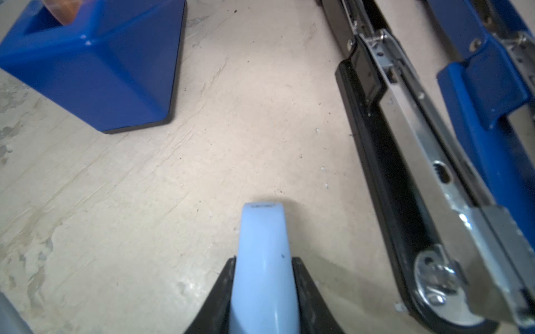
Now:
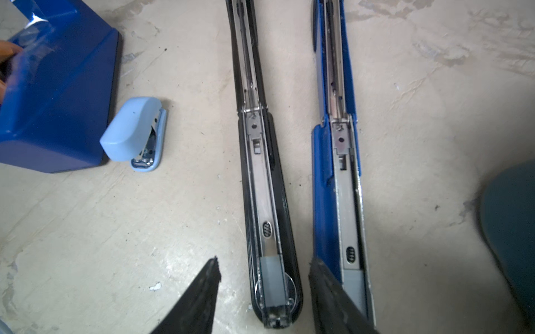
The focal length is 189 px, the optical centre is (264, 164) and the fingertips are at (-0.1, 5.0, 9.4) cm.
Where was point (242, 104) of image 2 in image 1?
[357, 33]
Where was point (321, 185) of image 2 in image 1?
[483, 129]
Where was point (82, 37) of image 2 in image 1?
out of view
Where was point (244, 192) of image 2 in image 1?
[363, 144]
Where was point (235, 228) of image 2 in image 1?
[351, 192]
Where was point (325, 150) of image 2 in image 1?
[480, 85]
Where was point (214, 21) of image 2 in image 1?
out of view
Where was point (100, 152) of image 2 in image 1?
[166, 106]
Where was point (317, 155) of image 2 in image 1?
[462, 97]
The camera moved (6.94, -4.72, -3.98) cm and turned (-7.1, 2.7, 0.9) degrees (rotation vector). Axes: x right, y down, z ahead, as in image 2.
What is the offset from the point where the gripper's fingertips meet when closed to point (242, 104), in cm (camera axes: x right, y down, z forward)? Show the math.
Match in image 1: (357, 33)
Lens distortion: small
Corrected for the turn = (357, 33) rotated by (7.1, -2.7, -0.9) degrees = (353, -3)
Shift in x = 353 - 242 = 111 px
Pixels from centre = 353 - 264 = 89 px
Depth = (focal length · move right - pixels from centre · move ahead) / shift = (189 · 6.94 - 89 · (-3.98)) / 111 = (1311.66 - (-354.22)) / 111 = 1665.88 / 111 = 15.0 cm
Right of the camera ≈ -1.7 cm
Down from the camera ≈ -4.5 cm
Offset = (right, down, depth) - fingertips = (-1.7, -4.5, 15.0) - (-0.1, 5.0, 9.4) = (-1.6, -9.5, 5.6) cm
Between the fingers? no
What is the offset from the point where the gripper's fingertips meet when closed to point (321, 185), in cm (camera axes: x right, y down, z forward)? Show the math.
Match in image 1: (483, 129)
Lens distortion: small
Corrected for the turn = (483, 129) rotated by (7.1, -2.7, -0.9) degrees = (469, 103)
Shift in x = 469 - 321 = 148 px
Pixels from centre = 469 - 264 = 205 px
Depth = (focal length · move right - pixels from centre · move ahead) / shift = (189 · 6.94 - 205 · (-3.98)) / 148 = (1311.66 - (-815.9)) / 148 = 2127.56 / 148 = 14.4 cm
Right of the camera = (x - centre x) · depth / focal length = (321 - 264) · 14.4 / 189 = 4.3 cm
Down from the camera = (y - centre y) · depth / focal length = (185 - 164) · 14.4 / 189 = 1.6 cm
Offset = (right, down, depth) - fingertips = (4.3, 1.6, 14.4) - (-0.1, 5.0, 9.4) = (4.4, -3.4, 5.0) cm
Between the fingers? no
